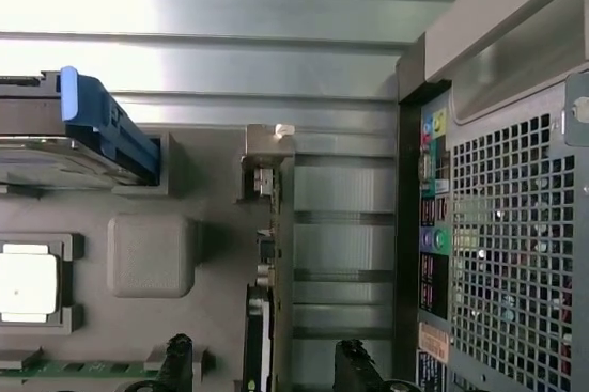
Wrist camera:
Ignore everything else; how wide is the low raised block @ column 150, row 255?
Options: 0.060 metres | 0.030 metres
0.030 metres
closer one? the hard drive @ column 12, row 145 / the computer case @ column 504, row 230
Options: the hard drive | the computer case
the hard drive
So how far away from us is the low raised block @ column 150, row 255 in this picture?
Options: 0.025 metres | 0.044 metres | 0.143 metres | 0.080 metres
0.143 metres
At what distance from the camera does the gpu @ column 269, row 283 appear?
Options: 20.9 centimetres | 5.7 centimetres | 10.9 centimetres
20.9 centimetres
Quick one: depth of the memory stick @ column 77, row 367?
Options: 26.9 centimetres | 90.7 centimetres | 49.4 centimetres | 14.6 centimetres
26.9 centimetres
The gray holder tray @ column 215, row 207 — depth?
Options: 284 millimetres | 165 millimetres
284 millimetres
